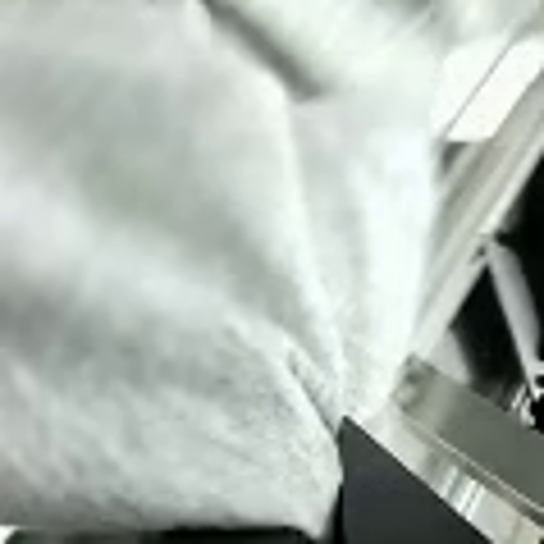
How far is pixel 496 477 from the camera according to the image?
48.5cm

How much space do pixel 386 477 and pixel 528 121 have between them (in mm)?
536

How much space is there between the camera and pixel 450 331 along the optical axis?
0.611 m

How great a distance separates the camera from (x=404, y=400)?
0.537m

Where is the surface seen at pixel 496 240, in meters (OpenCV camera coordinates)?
(0.126, -0.018, 0.612)

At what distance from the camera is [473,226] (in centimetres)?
60.3

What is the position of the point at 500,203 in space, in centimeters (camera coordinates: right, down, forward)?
(12.8, -3.8, 61.1)

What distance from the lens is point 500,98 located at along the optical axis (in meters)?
0.625

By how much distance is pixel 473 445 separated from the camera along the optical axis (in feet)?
1.650

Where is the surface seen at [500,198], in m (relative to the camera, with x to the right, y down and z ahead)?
(0.128, -0.041, 0.612)

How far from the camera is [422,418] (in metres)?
0.524

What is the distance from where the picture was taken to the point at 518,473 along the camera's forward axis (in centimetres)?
48.4

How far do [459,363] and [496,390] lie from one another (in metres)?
0.058

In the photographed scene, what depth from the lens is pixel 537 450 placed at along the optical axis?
493mm
